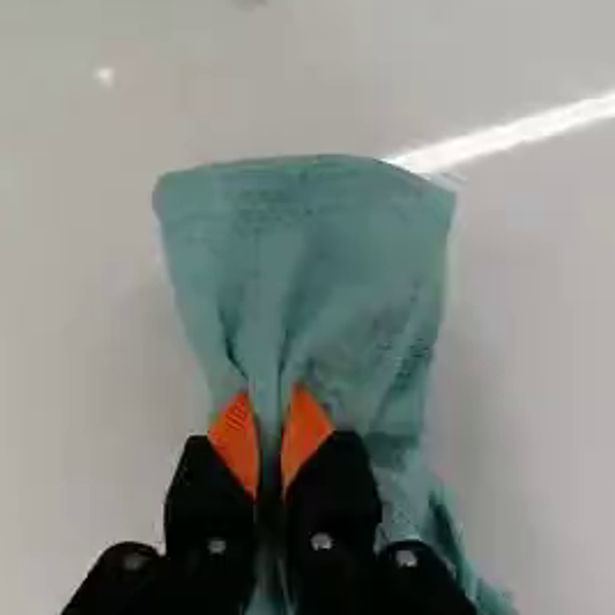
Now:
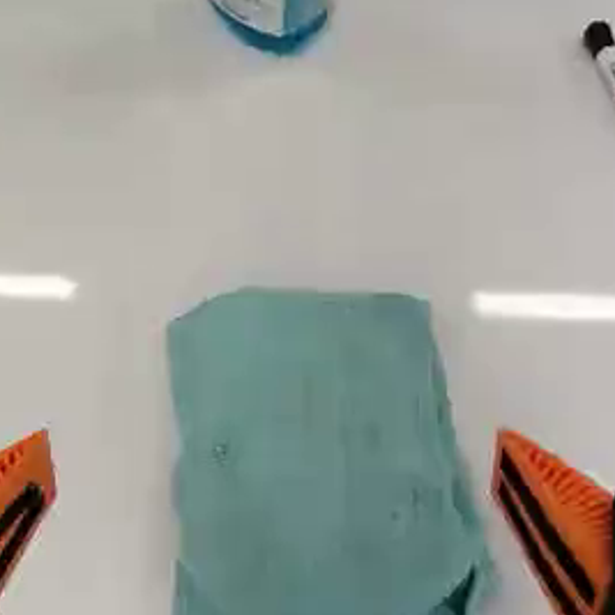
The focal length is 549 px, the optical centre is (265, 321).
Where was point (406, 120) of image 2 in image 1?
out of view
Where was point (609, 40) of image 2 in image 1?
out of view
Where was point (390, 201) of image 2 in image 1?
out of view
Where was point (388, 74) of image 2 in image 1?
out of view
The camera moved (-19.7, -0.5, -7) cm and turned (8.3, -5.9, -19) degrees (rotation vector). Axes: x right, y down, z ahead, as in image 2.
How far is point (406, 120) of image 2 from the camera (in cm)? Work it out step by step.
Same point in image 1: out of view, so can't triangulate
Estimated depth: about 41.9 cm
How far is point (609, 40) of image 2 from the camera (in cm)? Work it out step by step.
Same point in image 1: out of view, so can't triangulate
Estimated depth: about 42.2 cm
